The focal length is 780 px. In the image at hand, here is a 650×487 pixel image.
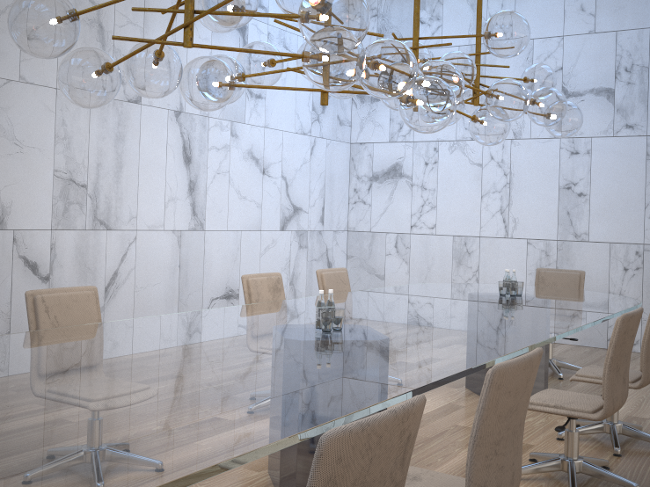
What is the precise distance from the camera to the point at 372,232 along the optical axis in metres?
10.9

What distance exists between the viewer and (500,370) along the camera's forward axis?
8.31ft

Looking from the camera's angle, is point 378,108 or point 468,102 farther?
point 378,108

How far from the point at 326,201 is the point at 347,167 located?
720mm

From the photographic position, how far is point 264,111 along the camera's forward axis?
9.37 metres

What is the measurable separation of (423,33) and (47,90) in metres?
5.42

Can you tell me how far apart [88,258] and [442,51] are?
18.1 feet

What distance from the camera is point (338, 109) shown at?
1074 cm

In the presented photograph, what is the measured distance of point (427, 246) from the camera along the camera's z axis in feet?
34.2

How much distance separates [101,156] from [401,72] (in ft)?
15.0

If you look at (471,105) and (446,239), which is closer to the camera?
(471,105)

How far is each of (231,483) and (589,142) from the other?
6665 millimetres

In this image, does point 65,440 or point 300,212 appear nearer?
point 65,440

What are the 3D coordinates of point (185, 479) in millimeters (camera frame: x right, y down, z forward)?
(-325, 548, 1847)

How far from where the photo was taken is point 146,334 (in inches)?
155

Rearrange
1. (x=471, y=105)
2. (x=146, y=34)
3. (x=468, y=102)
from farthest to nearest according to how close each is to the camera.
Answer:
(x=146, y=34)
(x=471, y=105)
(x=468, y=102)

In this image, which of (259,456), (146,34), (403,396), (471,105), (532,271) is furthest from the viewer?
(532,271)

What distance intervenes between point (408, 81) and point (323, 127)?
6.99 metres

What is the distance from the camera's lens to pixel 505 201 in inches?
387

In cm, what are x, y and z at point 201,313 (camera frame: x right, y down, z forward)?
(-75, 42, 480)

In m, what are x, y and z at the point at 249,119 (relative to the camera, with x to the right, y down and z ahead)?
(-0.89, -1.47, 9.14)

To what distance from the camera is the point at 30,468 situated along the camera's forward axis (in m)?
1.88

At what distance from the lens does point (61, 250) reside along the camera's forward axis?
7021mm
